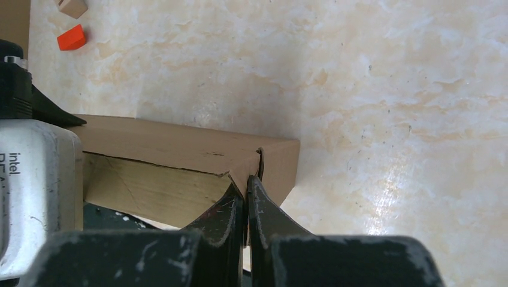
**how far the cardboard near (140, 156) from gripper fingers**
About 65 millimeters

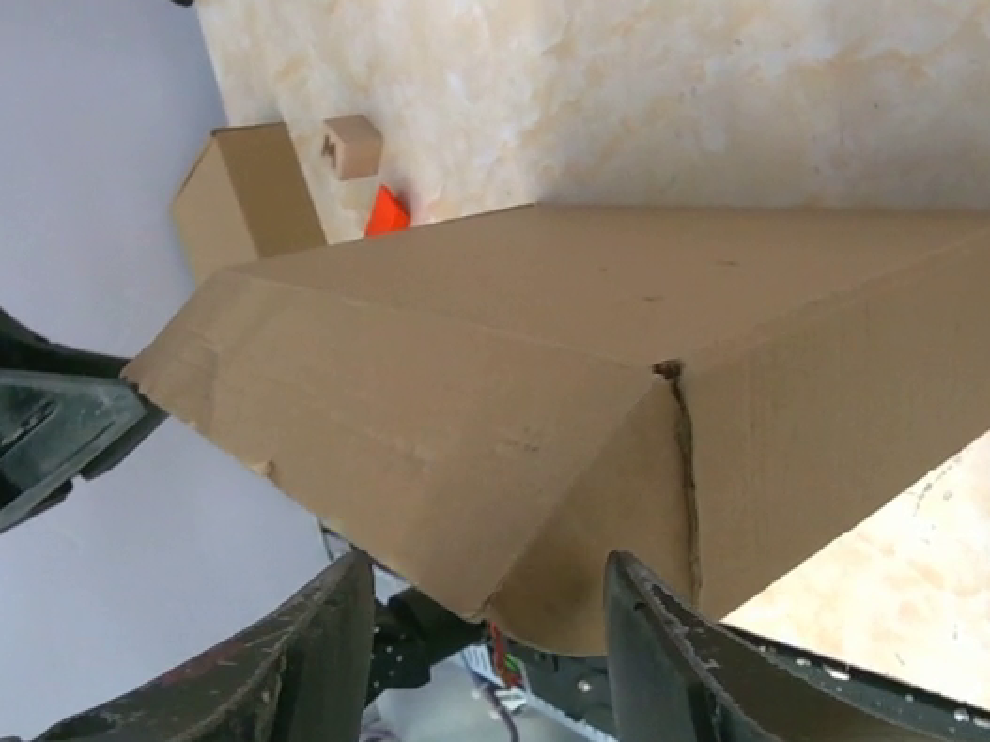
**how far the cardboard near (536, 386) from gripper fingers**
About 41 millimeters

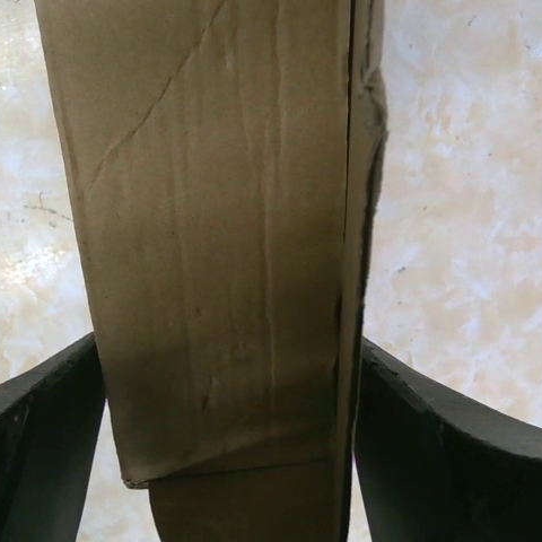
**how far the cardboard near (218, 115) from gripper fingers**
About 76 millimeters

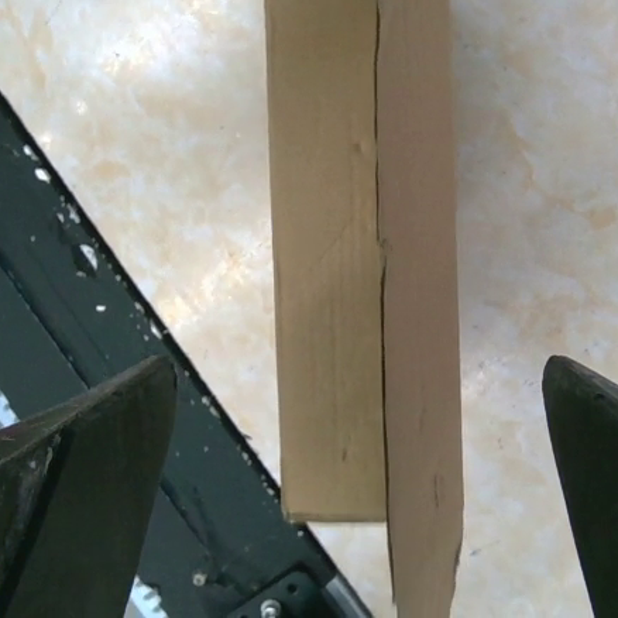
**how far the cardboard near (360, 106) from gripper fingers**
About 100 millimeters

